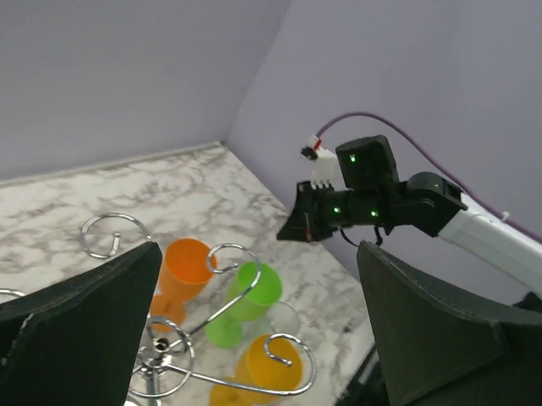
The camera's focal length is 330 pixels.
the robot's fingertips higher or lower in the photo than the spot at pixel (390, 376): higher
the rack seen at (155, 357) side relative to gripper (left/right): left
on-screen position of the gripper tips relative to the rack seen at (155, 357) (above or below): above
